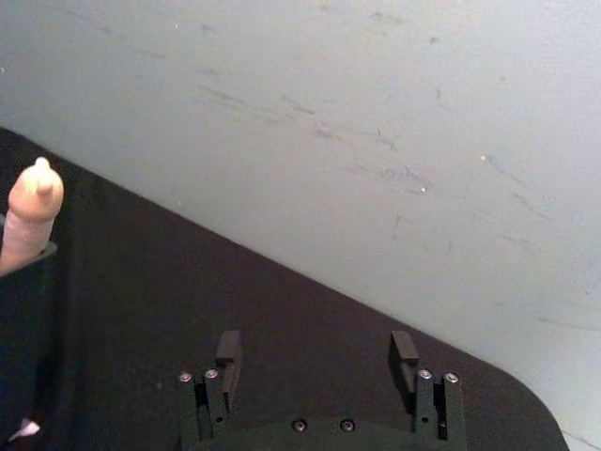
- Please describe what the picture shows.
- The picture shows an open black gripper over a dark surface beside a scuffed grey area, with a rounded, pinkish-tan object at the left edge.
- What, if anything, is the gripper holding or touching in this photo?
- The gripper is not holding anything between its open jaws.
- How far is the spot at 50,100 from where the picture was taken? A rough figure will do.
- The spot at 50,100 sits about 475mm away.
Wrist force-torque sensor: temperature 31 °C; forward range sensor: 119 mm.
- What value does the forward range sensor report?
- The forward range sensor reports 119 mm.
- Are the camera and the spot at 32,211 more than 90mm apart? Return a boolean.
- True
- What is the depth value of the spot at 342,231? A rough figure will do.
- Depth: 425mm.
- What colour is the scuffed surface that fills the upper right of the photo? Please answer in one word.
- Grey
